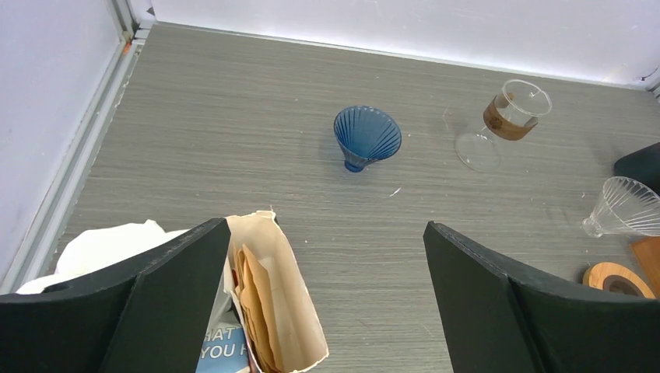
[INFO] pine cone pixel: pine cone not visible
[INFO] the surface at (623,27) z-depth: 685 mm
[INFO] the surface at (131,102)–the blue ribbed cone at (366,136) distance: 366 mm
